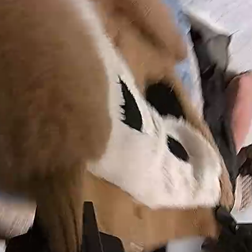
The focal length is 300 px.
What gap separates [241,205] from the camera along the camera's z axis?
2.09m

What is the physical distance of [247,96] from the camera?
4.056ft

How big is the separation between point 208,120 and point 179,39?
57.7 centimetres

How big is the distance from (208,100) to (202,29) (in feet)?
0.86

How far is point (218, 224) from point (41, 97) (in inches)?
14.28

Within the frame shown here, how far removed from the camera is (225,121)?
120.4 centimetres

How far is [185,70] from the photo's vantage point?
78.6 cm

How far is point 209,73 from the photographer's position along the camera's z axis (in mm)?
1061

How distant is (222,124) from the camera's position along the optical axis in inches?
47.10

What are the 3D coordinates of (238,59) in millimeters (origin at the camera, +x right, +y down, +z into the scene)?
(505, -287, 1223)

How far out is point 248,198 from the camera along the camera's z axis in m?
2.09

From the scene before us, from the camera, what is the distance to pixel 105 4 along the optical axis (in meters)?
0.36

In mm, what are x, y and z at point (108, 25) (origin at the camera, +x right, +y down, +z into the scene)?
(-20, -128, 366)

